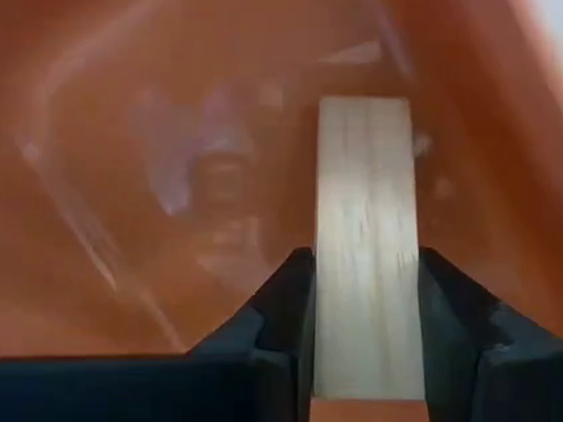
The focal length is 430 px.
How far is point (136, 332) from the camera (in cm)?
14.9
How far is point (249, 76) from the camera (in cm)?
13.0
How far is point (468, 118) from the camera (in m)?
0.129
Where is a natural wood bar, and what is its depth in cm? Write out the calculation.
Position in the image: (361, 254)
Endpoints: (369, 97), (369, 400)
Apparent span = 400 - 97 = 303 px
Actual span ≈ 7.6 cm
Distance from the camera = focal length × actual span / apparent span = 430 × 7.6 / 303 = 10.8 cm
